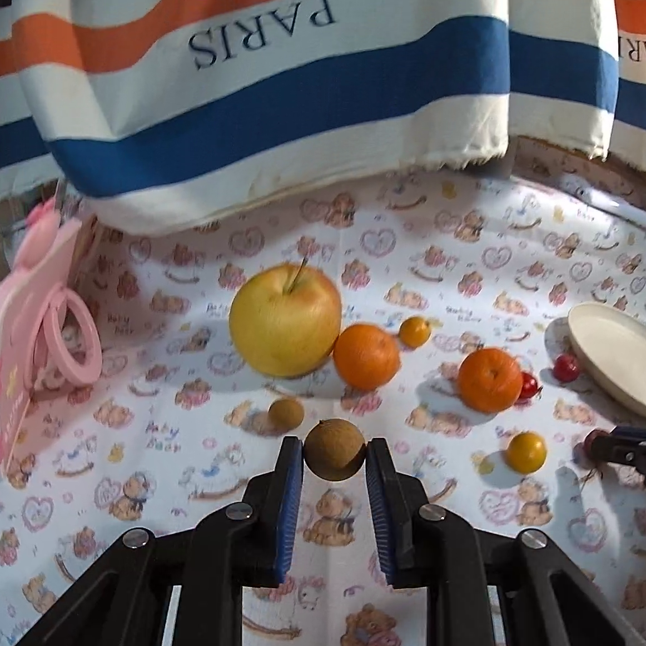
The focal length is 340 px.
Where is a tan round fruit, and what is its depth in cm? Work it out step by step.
Position in the image: (333, 445)
Opposite edges: (334, 418), (334, 481)
Apparent size = 481 - 418 = 63 px
Real size ≈ 2.2 cm
Depth = focal length * real size / apparent size = 340 * 2.2 / 63 = 11.9 cm
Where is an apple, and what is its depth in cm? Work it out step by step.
Position in the image: (287, 310)
Opposite edges: (232, 339), (340, 303)
Apparent size = sqrt((340 - 232)^2 + (339 - 303)^2) = 114 px
Real size ≈ 8.4 cm
Depth = focal length * real size / apparent size = 340 * 8.4 / 114 = 25.1 cm
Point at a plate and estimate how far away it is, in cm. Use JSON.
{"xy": [624, 355], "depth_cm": 29.1}
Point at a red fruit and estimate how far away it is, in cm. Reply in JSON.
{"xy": [565, 370], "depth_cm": 25.8}
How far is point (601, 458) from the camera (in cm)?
18.6
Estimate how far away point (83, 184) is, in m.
0.198
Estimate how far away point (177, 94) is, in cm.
19.3
